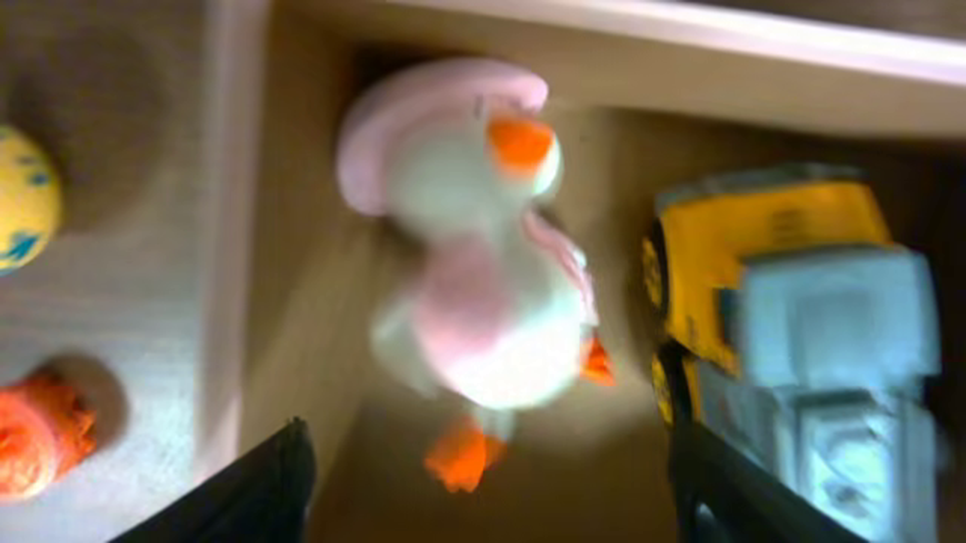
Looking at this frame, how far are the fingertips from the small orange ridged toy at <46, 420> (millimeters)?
234mm
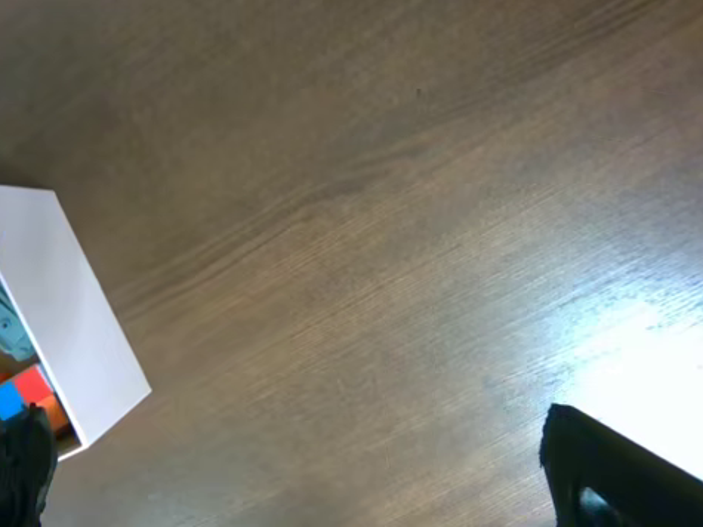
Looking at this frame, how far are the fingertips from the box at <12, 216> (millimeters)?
309mm
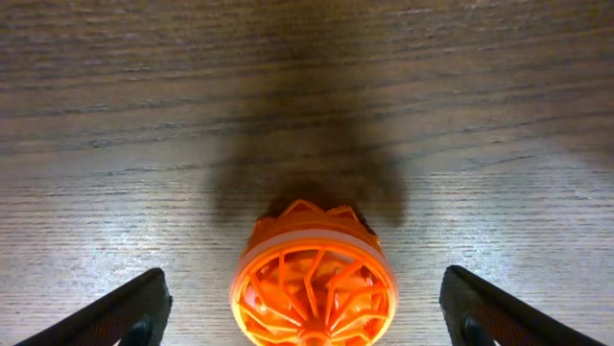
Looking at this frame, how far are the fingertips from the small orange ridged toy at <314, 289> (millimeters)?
8mm
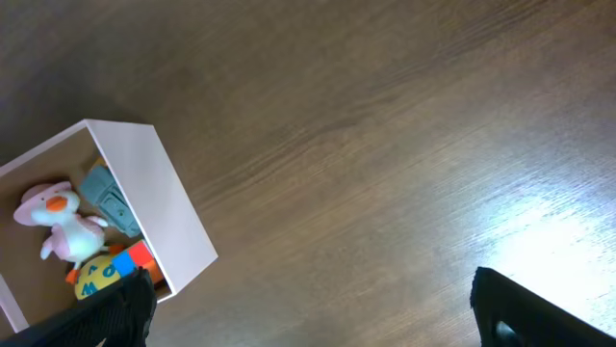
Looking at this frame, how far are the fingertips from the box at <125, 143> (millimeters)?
304mm
